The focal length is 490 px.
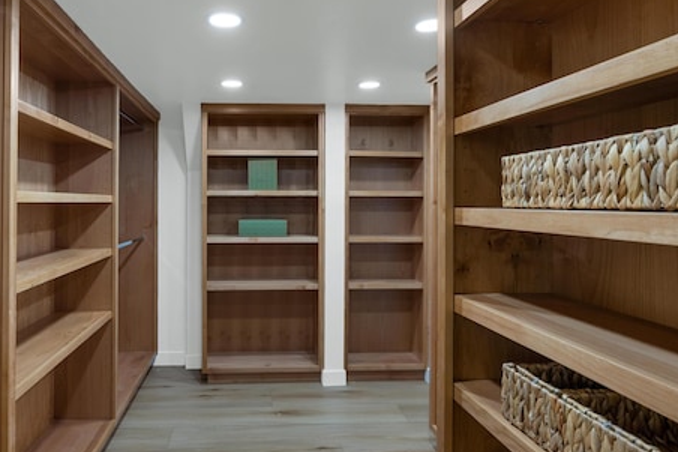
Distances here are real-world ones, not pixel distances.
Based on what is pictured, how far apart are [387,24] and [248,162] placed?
2118mm

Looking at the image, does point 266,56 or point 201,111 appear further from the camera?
point 201,111

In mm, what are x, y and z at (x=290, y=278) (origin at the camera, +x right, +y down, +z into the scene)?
(-419, 434, 4065)

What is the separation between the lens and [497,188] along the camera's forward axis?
131 cm

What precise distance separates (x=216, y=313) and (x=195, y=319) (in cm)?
18

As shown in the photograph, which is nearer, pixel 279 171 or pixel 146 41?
pixel 146 41

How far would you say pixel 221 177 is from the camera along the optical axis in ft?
13.0

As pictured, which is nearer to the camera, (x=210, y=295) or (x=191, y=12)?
(x=191, y=12)

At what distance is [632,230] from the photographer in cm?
73

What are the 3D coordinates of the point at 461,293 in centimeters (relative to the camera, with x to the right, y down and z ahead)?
(30, 17, 129)

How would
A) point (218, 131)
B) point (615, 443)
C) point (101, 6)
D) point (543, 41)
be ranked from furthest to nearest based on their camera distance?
point (218, 131) > point (101, 6) > point (543, 41) > point (615, 443)

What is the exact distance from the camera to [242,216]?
4.00 m

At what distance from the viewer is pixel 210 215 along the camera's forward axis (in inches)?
155

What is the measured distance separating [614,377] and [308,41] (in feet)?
6.15

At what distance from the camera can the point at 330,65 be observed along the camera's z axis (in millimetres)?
2637

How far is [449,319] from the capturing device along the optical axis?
4.21ft

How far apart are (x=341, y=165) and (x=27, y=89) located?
2.20m

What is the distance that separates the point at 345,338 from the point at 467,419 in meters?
2.58

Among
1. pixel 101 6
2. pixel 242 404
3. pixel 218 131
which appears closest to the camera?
pixel 101 6

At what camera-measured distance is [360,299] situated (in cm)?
415

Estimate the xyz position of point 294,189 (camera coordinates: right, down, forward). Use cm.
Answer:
(-38, -30, 401)

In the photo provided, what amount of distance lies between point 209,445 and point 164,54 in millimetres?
2159

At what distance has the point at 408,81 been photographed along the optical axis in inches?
122
